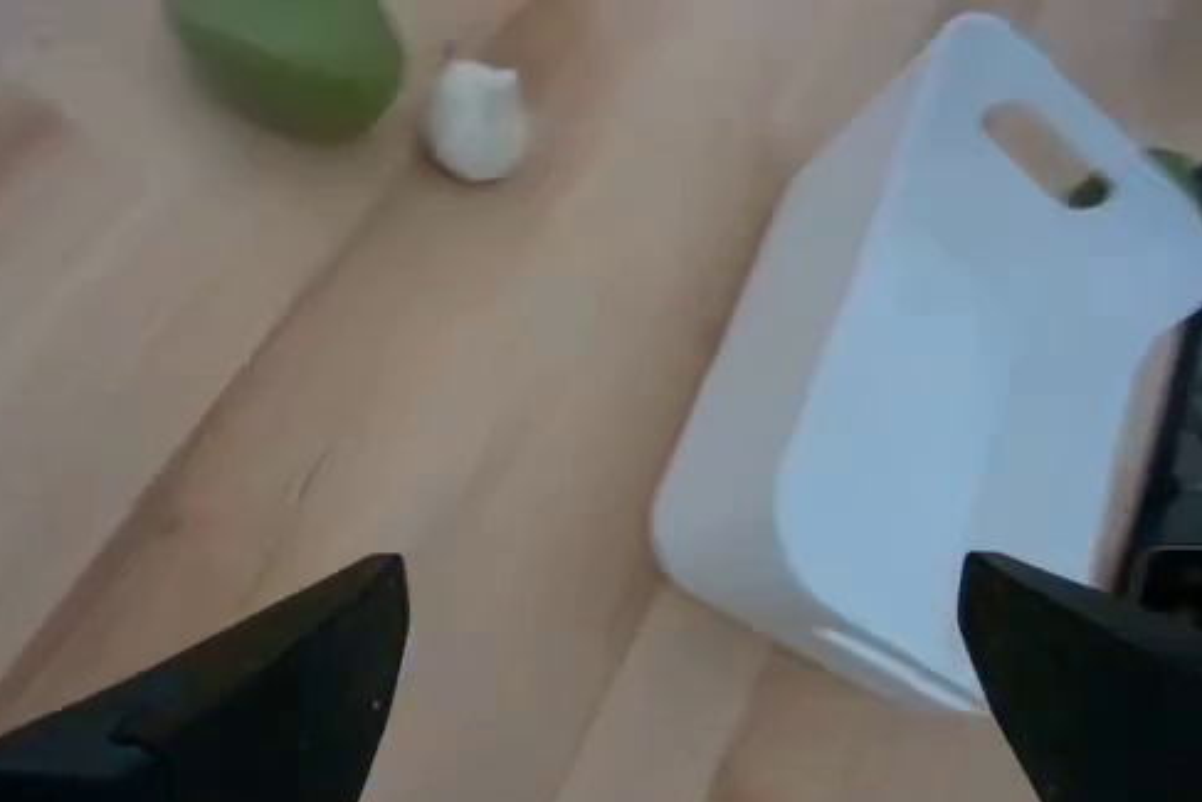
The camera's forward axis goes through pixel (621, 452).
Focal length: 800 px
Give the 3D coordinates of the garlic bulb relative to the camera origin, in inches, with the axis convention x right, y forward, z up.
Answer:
[-1.7, 9.3, 3.8]
